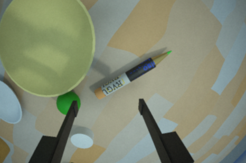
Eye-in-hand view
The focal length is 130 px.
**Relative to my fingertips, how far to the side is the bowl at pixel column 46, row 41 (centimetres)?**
left 9.4cm

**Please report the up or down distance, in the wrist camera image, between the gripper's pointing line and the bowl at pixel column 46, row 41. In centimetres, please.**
up 7.8cm

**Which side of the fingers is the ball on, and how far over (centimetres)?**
left 6.0cm

